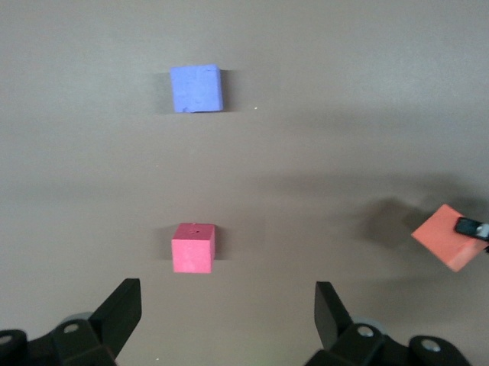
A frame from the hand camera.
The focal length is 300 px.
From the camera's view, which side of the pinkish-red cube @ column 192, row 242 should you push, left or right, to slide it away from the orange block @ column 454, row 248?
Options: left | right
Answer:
right
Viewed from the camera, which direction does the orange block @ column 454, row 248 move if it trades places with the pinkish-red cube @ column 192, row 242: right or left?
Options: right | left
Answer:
left
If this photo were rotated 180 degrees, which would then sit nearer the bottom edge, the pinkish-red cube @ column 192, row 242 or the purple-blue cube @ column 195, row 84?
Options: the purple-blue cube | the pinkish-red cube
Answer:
the purple-blue cube
